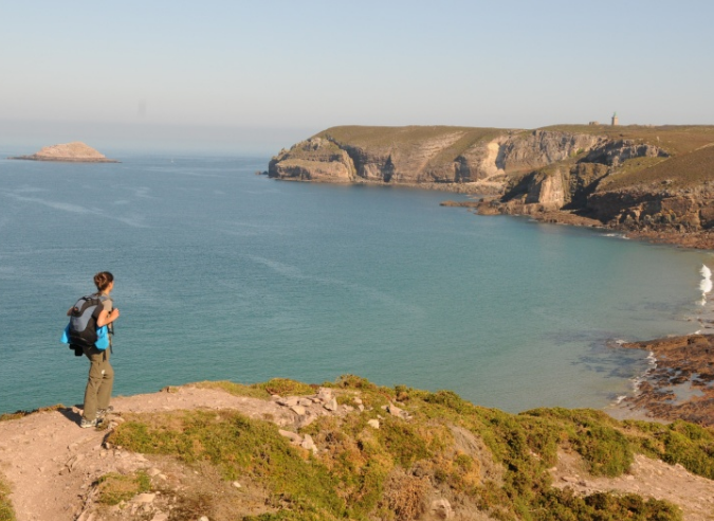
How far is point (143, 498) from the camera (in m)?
10.266
